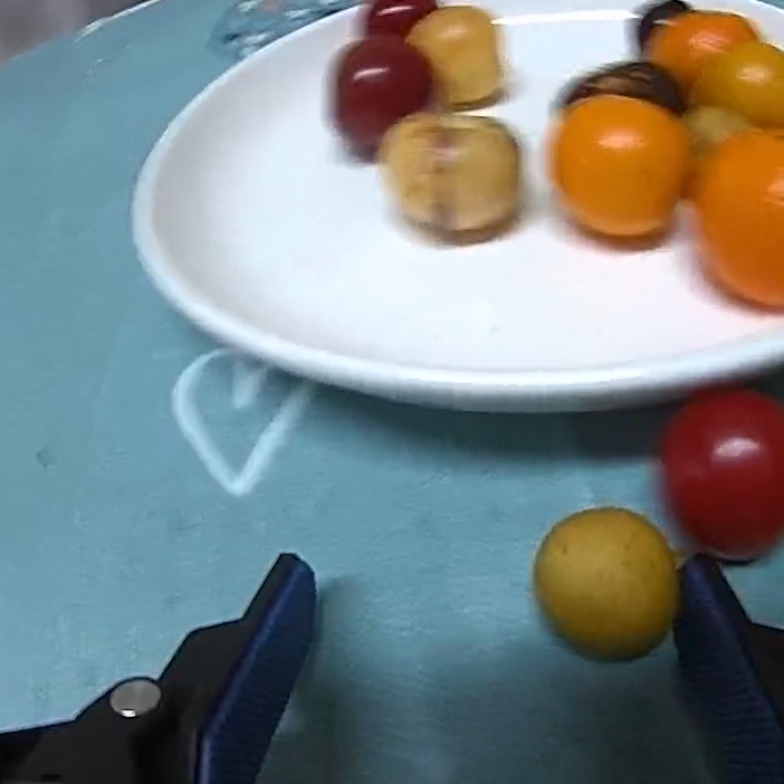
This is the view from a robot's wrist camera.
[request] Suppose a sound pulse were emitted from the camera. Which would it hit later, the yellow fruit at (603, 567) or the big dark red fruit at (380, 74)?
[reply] The big dark red fruit
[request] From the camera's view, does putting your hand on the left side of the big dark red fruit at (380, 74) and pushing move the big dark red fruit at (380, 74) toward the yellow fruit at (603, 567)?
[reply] Yes
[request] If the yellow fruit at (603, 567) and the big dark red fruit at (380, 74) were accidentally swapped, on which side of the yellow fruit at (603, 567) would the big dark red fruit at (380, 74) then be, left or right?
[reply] Right
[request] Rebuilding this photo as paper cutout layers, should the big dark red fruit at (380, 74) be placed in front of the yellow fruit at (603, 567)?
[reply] No
